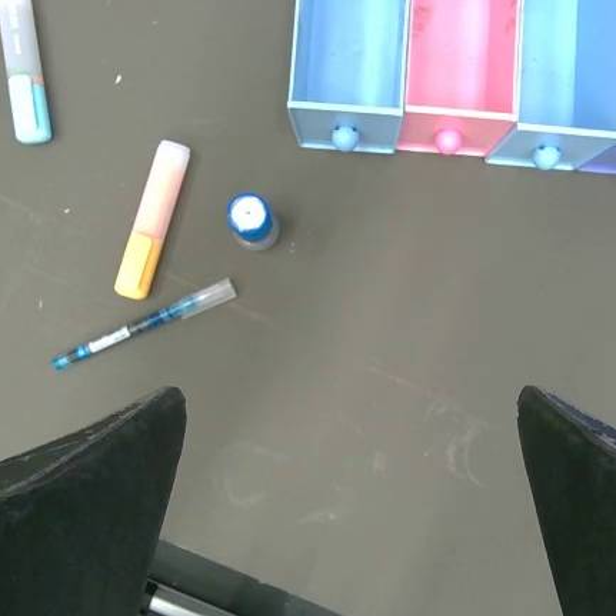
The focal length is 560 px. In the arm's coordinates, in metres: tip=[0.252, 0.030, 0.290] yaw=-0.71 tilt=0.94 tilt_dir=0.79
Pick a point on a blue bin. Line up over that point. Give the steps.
Blue bin: pixel (346, 90)
Going straight down, the gripper lands at: (321, 373)
Error right in the image ≈ 0.016 m
Error up in the image ≈ 0.213 m
Image right, in the arm's axes = (cos(yaw), sin(yaw)) = (cos(-0.71), sin(-0.71)) = (0.758, -0.652)
Image up, in the arm's axes = (-sin(yaw), cos(yaw)) = (0.652, 0.758)
Move = error right × image right + error up × image up = 0.016 × (0.758, -0.652) + 0.213 × (0.652, 0.758) = (0.151, 0.151) m
Target = tip + move = (0.252, 0.030) + (0.151, 0.151) = (0.403, 0.181) m
Length of the move = √(0.151² + 0.151²) = 0.214 m
Lined up before moving (within 0.02 m)? 0.214 ≥ 0.02, so no
